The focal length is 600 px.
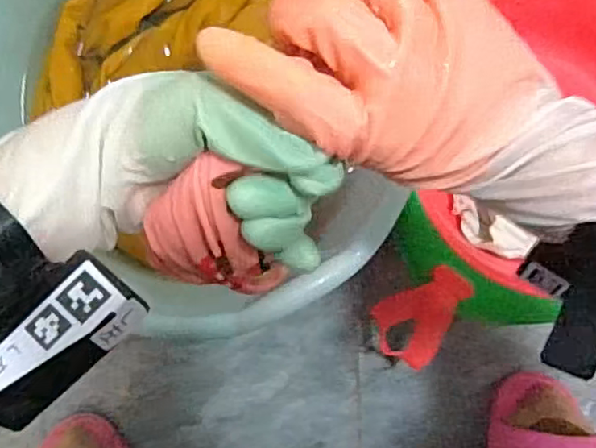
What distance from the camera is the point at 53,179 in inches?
9.55

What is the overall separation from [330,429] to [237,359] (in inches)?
4.46

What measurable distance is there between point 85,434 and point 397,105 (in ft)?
1.536

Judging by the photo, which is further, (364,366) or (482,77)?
(364,366)

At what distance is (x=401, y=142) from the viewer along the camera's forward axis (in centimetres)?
22.7

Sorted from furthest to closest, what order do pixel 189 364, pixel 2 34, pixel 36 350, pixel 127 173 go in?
1. pixel 189 364
2. pixel 2 34
3. pixel 127 173
4. pixel 36 350

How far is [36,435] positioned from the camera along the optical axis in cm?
55.9

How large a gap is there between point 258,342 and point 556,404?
0.281 meters

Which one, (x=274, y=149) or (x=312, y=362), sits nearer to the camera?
(x=274, y=149)

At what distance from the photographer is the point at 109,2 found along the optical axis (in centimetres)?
49.2

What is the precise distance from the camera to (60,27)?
48.4 centimetres

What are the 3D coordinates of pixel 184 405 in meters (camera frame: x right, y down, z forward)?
(-0.108, 0.174, 0.577)

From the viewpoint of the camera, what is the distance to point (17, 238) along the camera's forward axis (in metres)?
0.235

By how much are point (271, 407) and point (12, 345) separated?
388 mm

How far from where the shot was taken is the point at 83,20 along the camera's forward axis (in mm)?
491

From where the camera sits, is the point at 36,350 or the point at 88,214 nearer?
the point at 36,350

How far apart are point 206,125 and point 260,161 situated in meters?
0.024

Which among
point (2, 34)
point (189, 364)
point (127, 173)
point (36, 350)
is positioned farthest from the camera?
point (189, 364)

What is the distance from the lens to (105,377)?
56.4 cm

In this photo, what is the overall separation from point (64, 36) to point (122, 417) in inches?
13.57

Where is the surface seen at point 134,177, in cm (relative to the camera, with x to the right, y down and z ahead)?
(-6.8, -1.9, 24.8)

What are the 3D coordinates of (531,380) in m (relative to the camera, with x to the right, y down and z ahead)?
(0.218, 0.146, 0.562)

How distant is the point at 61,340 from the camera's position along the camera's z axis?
22.3 centimetres
